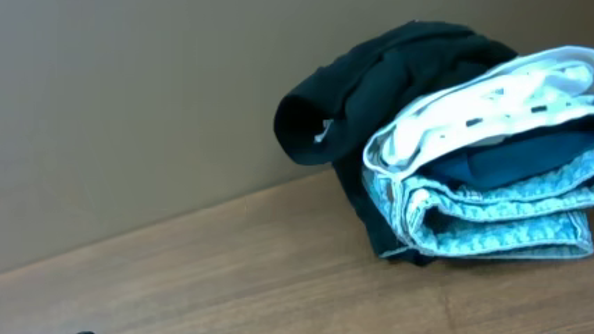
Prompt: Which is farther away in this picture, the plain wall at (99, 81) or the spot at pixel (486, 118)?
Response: plain wall at (99, 81)

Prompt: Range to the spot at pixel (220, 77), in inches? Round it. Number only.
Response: 23

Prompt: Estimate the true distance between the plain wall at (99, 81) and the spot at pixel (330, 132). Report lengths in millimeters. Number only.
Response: 305

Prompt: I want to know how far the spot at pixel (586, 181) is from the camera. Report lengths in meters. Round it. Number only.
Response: 0.33

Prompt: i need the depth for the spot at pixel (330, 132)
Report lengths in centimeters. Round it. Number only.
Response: 47

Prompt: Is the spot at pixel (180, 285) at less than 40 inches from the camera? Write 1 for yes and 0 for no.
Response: 1

